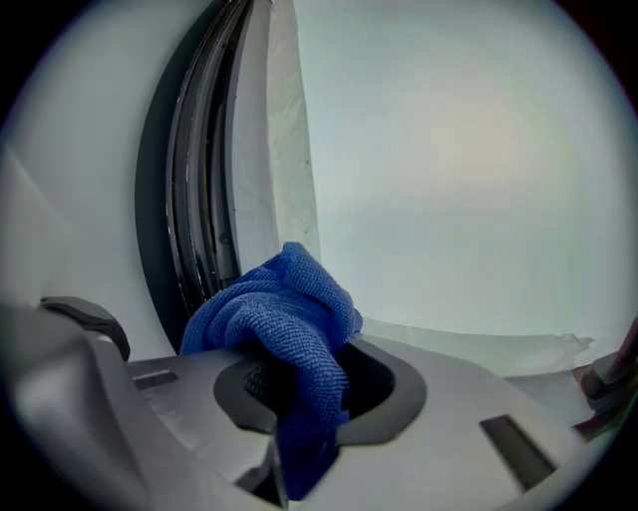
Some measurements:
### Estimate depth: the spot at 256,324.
6.8 cm

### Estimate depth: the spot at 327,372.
6.4 cm

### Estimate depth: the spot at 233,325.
7.1 cm

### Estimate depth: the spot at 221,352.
6.1 cm

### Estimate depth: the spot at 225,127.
10.5 cm

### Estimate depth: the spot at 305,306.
8.2 cm

